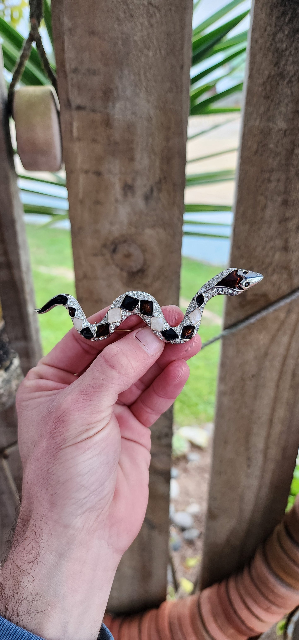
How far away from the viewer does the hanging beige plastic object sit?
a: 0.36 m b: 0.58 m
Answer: a: 0.36 m
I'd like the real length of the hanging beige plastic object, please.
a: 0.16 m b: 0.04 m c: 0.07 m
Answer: c: 0.07 m
